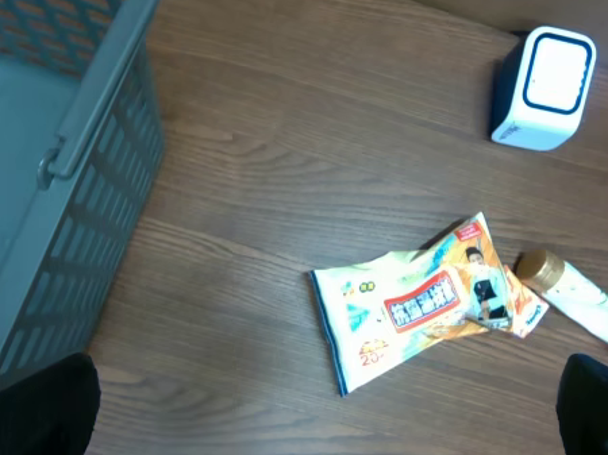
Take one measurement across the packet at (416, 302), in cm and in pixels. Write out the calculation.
Real size ≈ 20.2 cm
Edges: (326, 332), (504, 273)
Apparent size = √((504 - 326)² + (332 - 273)²) = 188 px
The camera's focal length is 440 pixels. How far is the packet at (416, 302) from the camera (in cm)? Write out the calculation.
Distance = focal length · real size / apparent size = 440 · 20.2 / 188 = 47.3 cm
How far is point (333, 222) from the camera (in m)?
0.52
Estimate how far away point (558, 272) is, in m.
0.49
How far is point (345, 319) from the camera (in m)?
0.47
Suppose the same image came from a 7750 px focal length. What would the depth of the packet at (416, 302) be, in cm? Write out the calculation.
Distance = focal length · real size / apparent size = 7750 · 20.2 / 188 = 832.7 cm
